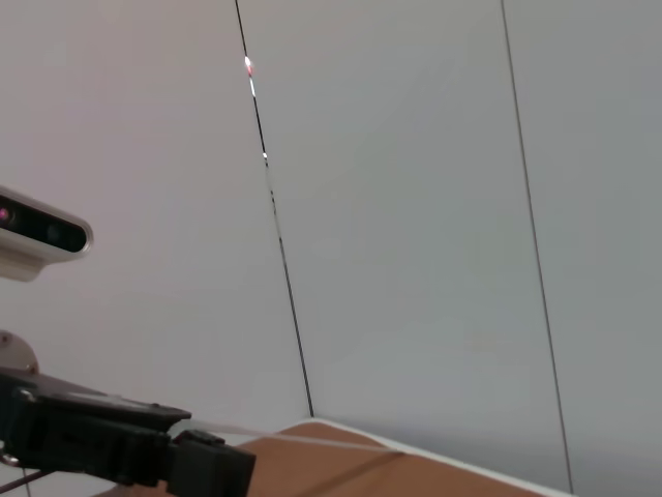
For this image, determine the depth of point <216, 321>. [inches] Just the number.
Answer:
35.1
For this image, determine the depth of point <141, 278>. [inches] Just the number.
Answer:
32.5
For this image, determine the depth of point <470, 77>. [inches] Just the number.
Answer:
25.6
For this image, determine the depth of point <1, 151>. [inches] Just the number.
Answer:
28.6
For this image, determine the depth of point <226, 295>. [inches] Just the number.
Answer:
35.4
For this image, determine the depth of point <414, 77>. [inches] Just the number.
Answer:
27.5
